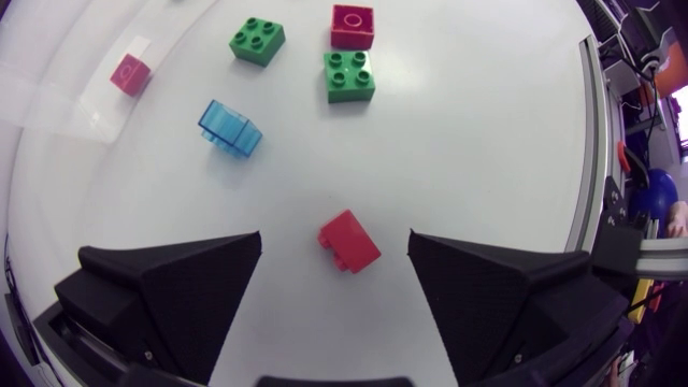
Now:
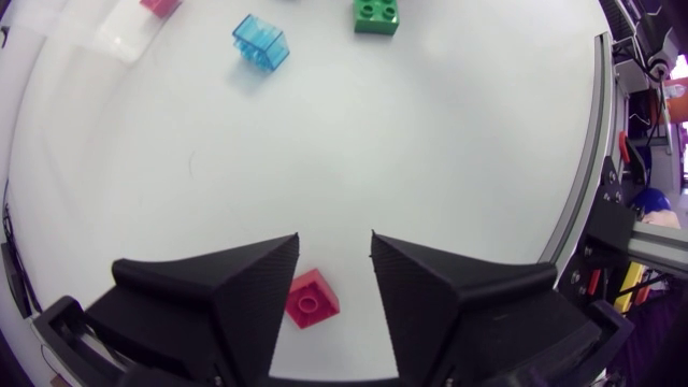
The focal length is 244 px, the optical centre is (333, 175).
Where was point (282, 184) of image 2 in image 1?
[270, 273]
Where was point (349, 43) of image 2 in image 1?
[324, 118]
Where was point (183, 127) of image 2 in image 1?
[167, 216]
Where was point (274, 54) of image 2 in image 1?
[245, 141]
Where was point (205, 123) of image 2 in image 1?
[188, 213]
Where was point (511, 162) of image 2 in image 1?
[507, 214]
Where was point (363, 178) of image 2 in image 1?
hidden
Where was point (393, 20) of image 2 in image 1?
[369, 86]
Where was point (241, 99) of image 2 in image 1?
[219, 188]
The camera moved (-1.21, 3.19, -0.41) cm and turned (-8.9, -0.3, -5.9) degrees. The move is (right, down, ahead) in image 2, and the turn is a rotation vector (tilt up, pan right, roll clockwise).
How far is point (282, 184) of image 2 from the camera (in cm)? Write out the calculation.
Match in image 1: (270, 273)
Lens distortion: too large to triangulate
Depth: about 16.6 cm
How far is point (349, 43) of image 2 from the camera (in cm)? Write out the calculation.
Match in image 1: (324, 118)
Lens distortion: too large to triangulate
Depth: about 16.5 cm
